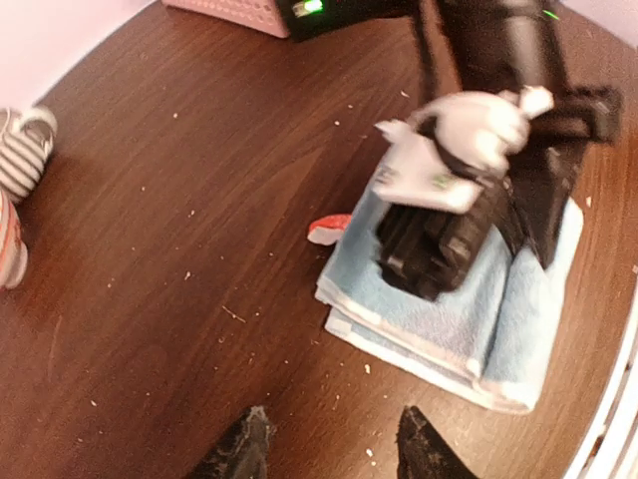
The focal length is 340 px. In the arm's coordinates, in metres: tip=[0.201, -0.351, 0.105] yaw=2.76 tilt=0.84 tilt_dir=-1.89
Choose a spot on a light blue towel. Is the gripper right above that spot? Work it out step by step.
Light blue towel: at (479, 341)
Where the gripper would land: (342, 407)
Offset right in the picture ~ 0.075 m
Offset up in the picture ~ 0.032 m
Picture right, in the arm's axes = (cos(yaw), sin(yaw)) = (cos(2.76), sin(2.76)) = (-0.928, 0.372)
Picture up, in the arm's axes = (-sin(yaw), cos(yaw)) = (-0.372, -0.928)
Move = offset right * picture right + offset up * picture up = 0.075 * (-0.928, 0.372) + 0.032 * (-0.372, -0.928) = (-0.082, -0.002) m
New position = tip + move = (0.201, -0.351) + (-0.082, -0.002) = (0.119, -0.353) m
Length of the move = sqrt((-0.082)**2 + (-0.002)**2) = 0.082 m
Lined up (within 0.02 m)? 0.082 >= 0.02, so no
